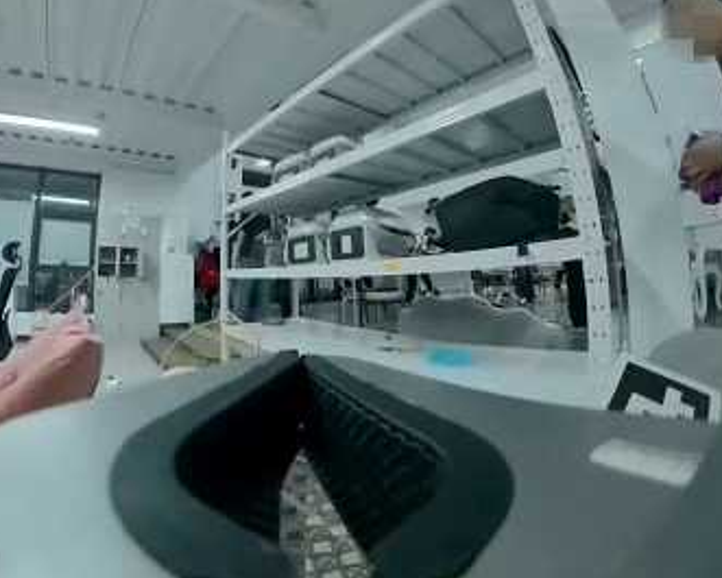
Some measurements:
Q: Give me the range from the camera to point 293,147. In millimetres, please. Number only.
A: 2112
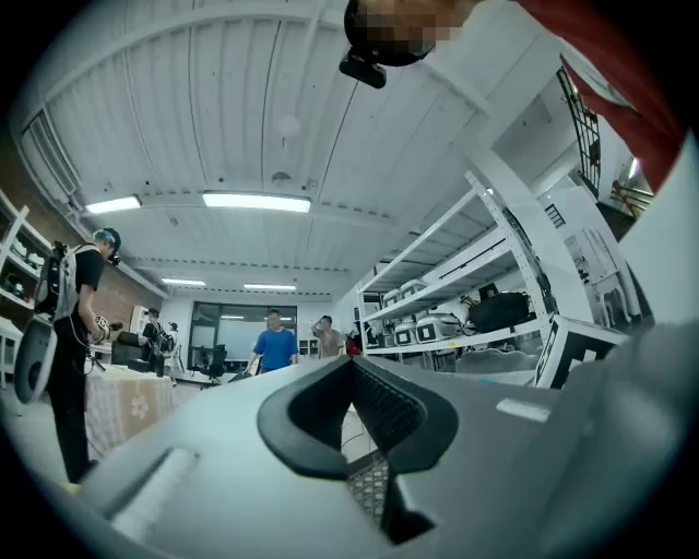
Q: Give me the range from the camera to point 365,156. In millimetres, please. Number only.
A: 1615
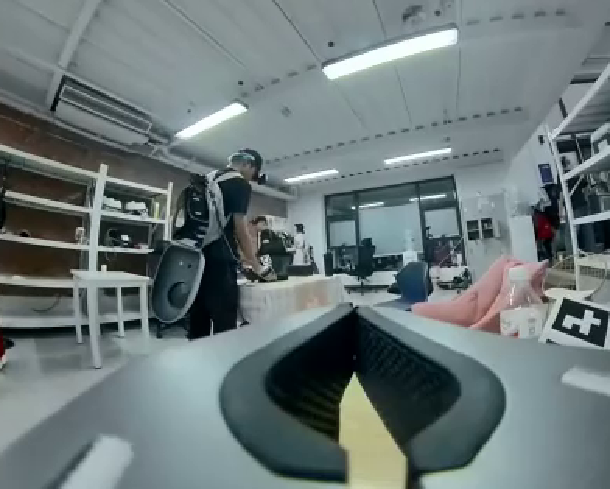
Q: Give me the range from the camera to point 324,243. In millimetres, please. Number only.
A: 5889
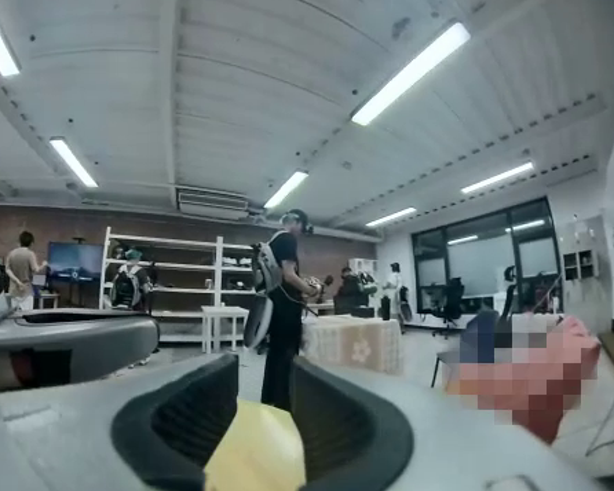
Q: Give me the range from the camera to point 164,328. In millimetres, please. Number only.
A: 3313
